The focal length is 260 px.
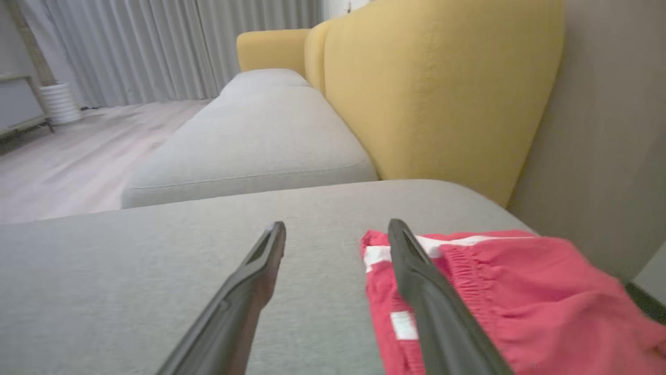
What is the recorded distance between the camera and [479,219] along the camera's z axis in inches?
12.68

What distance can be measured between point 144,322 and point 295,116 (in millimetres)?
688

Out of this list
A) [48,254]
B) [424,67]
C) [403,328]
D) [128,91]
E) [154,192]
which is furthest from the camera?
[128,91]

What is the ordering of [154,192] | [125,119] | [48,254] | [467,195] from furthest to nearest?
[125,119]
[154,192]
[467,195]
[48,254]

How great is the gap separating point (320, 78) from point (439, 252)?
151.9cm

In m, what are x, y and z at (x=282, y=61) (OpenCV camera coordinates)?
(-0.479, -1.387, 2.401)

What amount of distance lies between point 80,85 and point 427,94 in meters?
4.177

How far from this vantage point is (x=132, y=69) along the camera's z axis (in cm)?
290.7

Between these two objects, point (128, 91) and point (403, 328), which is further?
point (128, 91)

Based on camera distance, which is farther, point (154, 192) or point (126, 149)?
point (126, 149)

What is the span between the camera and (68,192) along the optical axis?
1.206m

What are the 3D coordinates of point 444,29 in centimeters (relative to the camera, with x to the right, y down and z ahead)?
(17.8, -28.8, 40.6)

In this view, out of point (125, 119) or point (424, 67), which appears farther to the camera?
point (125, 119)

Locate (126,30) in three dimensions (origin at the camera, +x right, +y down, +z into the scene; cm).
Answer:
(-228.9, -196.3, 271.0)

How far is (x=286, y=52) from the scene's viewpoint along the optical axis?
7.734ft

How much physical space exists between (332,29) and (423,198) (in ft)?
3.812

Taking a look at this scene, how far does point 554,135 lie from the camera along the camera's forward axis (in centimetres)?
50.5

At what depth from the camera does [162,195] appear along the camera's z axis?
1.636 ft

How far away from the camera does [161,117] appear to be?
2.422 metres

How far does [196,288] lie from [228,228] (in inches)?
3.60

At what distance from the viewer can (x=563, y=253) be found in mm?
196

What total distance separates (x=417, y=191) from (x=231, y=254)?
0.272 meters

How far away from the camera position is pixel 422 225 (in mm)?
300
